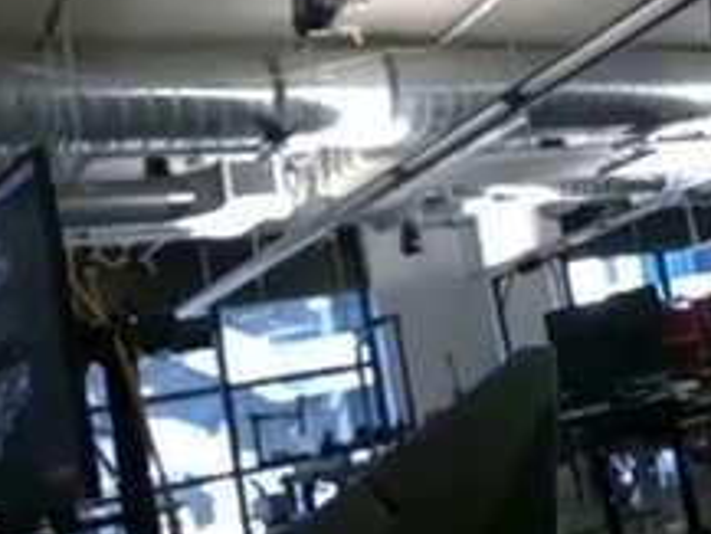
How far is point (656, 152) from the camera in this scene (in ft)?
18.377

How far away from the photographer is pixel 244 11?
4717 millimetres

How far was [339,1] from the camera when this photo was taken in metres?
4.544

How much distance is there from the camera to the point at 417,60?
5.166 meters

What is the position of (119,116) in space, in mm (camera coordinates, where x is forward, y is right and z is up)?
(4788, -957, 644)

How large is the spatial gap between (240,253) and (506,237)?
4.587 ft

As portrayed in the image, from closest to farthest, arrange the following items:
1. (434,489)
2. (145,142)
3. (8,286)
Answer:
(434,489) < (8,286) < (145,142)

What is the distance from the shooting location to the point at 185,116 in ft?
16.061

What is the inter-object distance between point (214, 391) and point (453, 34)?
2.149 meters

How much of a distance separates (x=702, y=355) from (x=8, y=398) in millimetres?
4188

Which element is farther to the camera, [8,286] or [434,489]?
[8,286]

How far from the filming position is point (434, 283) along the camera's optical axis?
5.701m

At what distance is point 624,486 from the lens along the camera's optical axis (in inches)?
193.78

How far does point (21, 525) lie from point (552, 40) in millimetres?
4433

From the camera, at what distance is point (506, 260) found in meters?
5.681

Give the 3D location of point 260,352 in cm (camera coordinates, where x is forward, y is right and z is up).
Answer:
(570.7, -44.5, -42.9)

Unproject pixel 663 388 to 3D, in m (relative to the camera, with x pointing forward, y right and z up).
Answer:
(4.561, 1.356, -0.543)

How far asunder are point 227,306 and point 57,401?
15.154 ft

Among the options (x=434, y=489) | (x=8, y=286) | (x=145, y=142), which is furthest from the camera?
(x=145, y=142)

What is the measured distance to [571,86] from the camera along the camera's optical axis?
208.69 inches

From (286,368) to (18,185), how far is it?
175.08 inches

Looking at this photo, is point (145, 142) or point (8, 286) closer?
point (8, 286)
